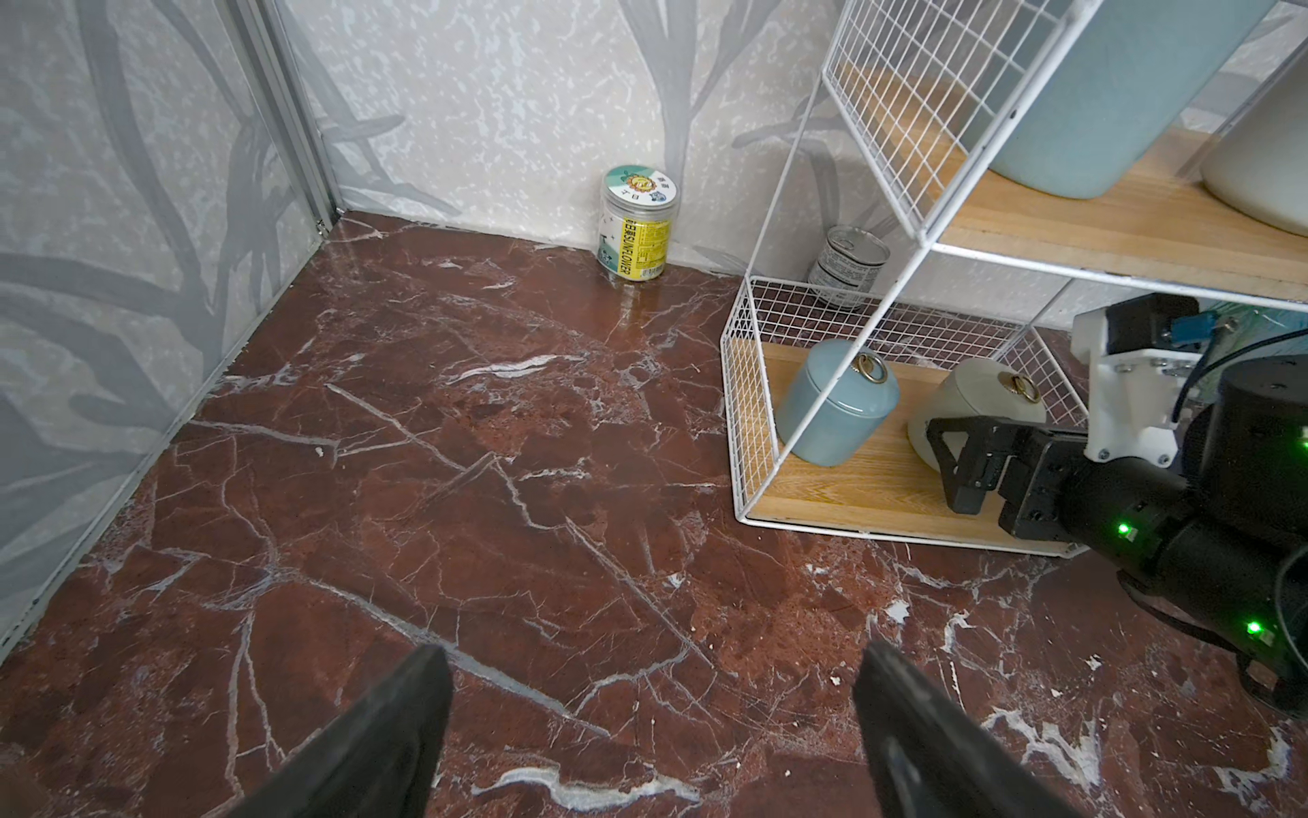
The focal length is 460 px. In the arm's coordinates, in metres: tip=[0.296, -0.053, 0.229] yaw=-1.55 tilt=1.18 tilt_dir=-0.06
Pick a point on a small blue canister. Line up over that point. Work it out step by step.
Small blue canister: pixel (860, 401)
Going straight down, the gripper lands at: (582, 763)
Offset right in the image ≈ 0.182 m
Offset up in the image ≈ 0.200 m
Image right, in the arm's axes = (cos(yaw), sin(yaw)) = (cos(-1.55), sin(-1.55)) = (0.021, -1.000)
Image up, in the arm's axes = (-sin(yaw), cos(yaw)) = (1.000, 0.021)
Move = offset right × image right + offset up × image up = 0.182 × (0.021, -1.000) + 0.200 × (1.000, 0.021) = (0.204, -0.178) m
New position = tip + move = (0.296, -0.053) + (0.204, -0.178) = (0.500, -0.231) m
Length of the move = √(0.204² + (-0.178)²) = 0.271 m
Already lined up (within 0.02 m)? 0.271 ≥ 0.02, so no
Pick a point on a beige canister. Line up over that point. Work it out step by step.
Beige canister: pixel (983, 387)
Going straight down, the gripper lands at: (582, 763)
Offset right in the image ≈ 0.296 m
Offset up in the image ≈ 0.227 m
Image right, in the arm's axes = (cos(yaw), sin(yaw)) = (cos(-1.55), sin(-1.55)) = (0.021, -1.000)
Image up, in the arm's axes = (-sin(yaw), cos(yaw)) = (1.000, 0.021)
Move = offset right × image right + offset up × image up = 0.296 × (0.021, -1.000) + 0.227 × (1.000, 0.021) = (0.233, -0.291) m
New position = tip + move = (0.296, -0.053) + (0.233, -0.291) = (0.529, -0.344) m
Length of the move = √(0.233² + (-0.291)²) = 0.373 m
Already lined up (within 0.02 m)? 0.373 ≥ 0.02, so no
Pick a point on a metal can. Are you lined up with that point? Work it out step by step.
Metal can: pixel (637, 206)
Going straight down, the gripper lands at: (582, 763)
Offset right in the image ≈ 0.011 m
Offset up in the image ≈ 0.418 m
Image right, in the arm's axes = (cos(yaw), sin(yaw)) = (cos(-1.55), sin(-1.55)) = (0.021, -1.000)
Image up, in the arm's axes = (-sin(yaw), cos(yaw)) = (1.000, 0.021)
Move = offset right × image right + offset up × image up = 0.011 × (0.021, -1.000) + 0.418 × (1.000, 0.021) = (0.418, -0.002) m
New position = tip + move = (0.296, -0.053) + (0.418, -0.002) = (0.714, -0.055) m
Length of the move = √(0.418² + (-0.002)²) = 0.418 m
Lined up (within 0.02 m)? 0.418 ≥ 0.02, so no
